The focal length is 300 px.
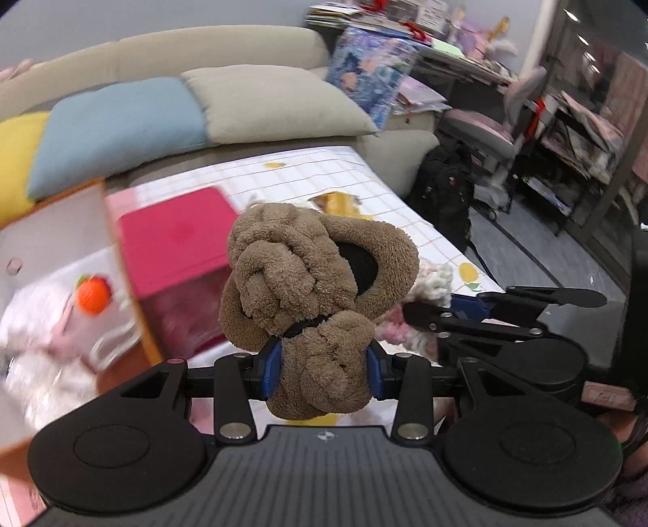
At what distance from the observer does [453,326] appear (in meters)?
0.16

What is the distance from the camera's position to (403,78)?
756 millimetres

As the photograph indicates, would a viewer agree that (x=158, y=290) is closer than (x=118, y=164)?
Yes

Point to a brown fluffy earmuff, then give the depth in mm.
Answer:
[316, 280], 143 mm

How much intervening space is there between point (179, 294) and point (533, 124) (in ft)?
5.38

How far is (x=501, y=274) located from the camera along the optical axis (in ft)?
3.69

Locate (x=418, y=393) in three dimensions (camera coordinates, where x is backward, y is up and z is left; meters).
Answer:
(-0.075, -0.034, -0.026)

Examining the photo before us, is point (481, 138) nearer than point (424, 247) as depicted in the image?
No

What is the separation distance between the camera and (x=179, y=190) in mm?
470

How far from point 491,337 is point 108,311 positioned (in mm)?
366

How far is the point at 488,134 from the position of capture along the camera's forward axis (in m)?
1.18

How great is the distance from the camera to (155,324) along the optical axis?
0.743ft

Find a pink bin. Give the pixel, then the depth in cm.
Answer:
(182, 251), 23.2 cm

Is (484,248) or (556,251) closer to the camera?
(484,248)

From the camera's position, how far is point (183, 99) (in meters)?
0.56

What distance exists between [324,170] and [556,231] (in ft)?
5.59

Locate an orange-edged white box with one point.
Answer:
[118,260]

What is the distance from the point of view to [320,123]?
648mm

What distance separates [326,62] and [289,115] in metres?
0.91

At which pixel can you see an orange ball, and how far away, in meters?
(94, 295), 0.264 meters

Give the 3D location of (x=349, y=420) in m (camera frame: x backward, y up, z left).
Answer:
(-0.270, -0.147, -0.023)
